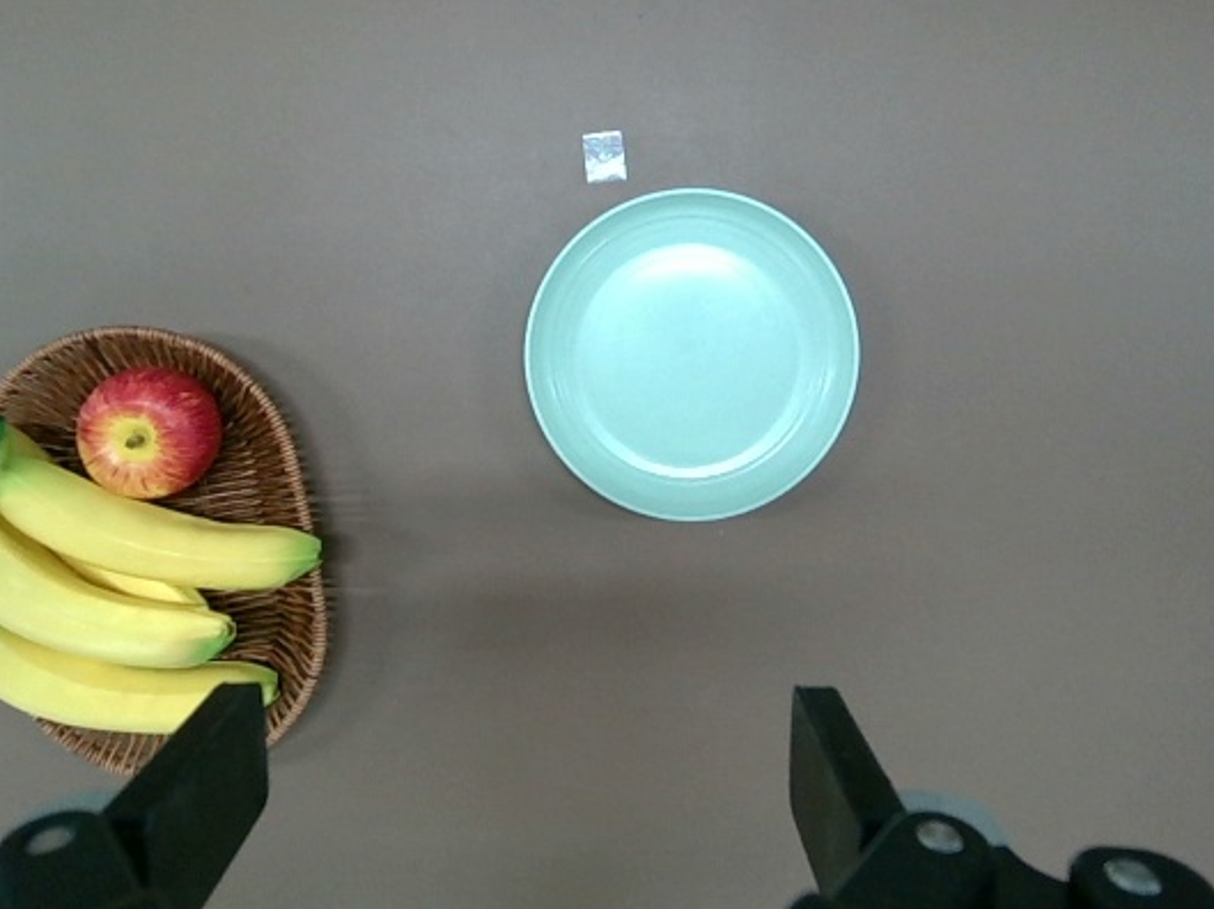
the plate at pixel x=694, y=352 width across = 0.199 metres.
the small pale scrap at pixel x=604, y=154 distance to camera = 0.541 metres.
